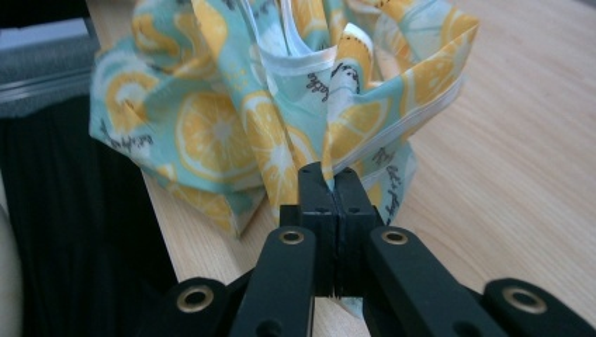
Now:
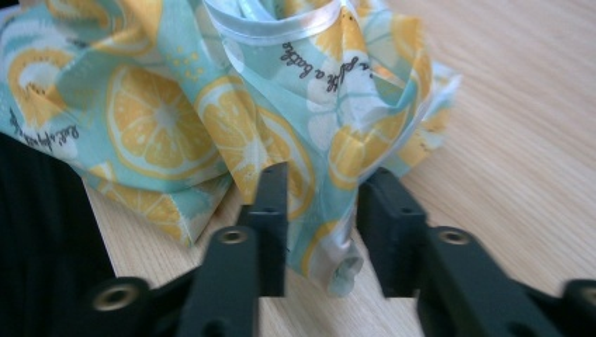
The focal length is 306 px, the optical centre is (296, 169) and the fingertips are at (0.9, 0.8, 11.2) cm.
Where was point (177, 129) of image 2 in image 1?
[229, 142]
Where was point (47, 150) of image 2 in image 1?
[126, 152]
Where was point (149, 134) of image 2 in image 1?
[207, 143]
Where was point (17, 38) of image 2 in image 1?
[111, 65]
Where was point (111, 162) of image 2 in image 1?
[174, 164]
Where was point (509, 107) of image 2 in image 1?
[501, 149]
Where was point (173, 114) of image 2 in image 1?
[227, 130]
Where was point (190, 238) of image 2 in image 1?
[237, 231]
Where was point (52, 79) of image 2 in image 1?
[140, 97]
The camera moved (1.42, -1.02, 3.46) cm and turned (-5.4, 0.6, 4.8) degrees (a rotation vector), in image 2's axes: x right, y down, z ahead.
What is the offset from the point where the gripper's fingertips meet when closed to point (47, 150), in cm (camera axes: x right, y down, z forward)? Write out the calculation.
In image 1: (126, 152)
Lens distortion: small
Corrected for the turn = (126, 152) rotated by (5.4, -0.6, -4.8) degrees = (118, 137)
Disparity in x = 118 - 47 = 71 px
Pixels from centre = 118 - 296 = -178 px
Depth = (focal length · move right - pixels from centre · move ahead) / disparity = (306 · 1.42 - (-178) · 3.46) / 71 = (434.52 - (-615.88)) / 71 = 1050.4 / 71 = 14.8 cm
Right of the camera ≈ -12.2 cm
Down from the camera ≈ -0.9 cm
Offset = (right, down, depth) - fingertips = (-12.2, -0.9, 14.8) - (0.9, 0.8, 11.2) = (-13.1, -1.7, 3.6) cm
Between the fingers? no
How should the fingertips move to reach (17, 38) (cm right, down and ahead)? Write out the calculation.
In image 1: (111, 65)
Lens distortion: small
Corrected for the turn = (111, 65) rotated by (5.4, -0.6, -4.8) degrees = (90, 48)
Disparity in x = 90 - 17 = 73 px
Pixels from centre = 90 - 296 = -206 px
Depth = (focal length · move right - pixels from centre · move ahead) / disparity = (306 · 1.42 - (-206) · 3.46) / 73 = (434.52 - (-712.76)) / 73 = 1147.28 / 73 = 15.7 cm
Right of the camera = (x - centre x) · depth / focal length = (17 - 296) · 15.7 / 306 = -14.3 cm
Down from the camera = (y - centre y) · depth / focal length = (38 - 169) · 15.7 / 306 = -6.7 cm
Offset = (right, down, depth) - fingertips = (-14.3, -6.7, 15.7) - (0.9, 0.8, 11.2) = (-15.2, -7.5, 4.5) cm
Between the fingers? no
